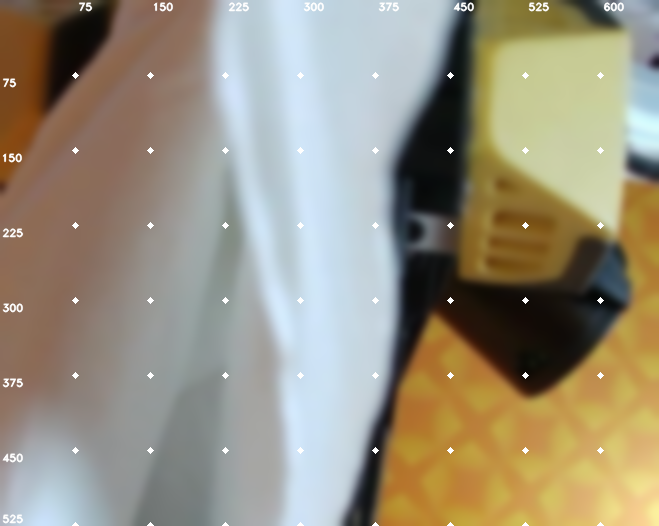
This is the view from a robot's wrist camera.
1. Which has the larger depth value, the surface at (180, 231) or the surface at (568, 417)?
The surface at (568, 417)
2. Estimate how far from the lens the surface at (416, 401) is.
Approximately 69.6cm
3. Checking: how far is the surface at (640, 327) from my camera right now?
Approximately 71.2cm
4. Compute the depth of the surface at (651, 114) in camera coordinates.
Approximately 38.7cm
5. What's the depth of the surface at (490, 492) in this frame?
Approximately 67.3cm
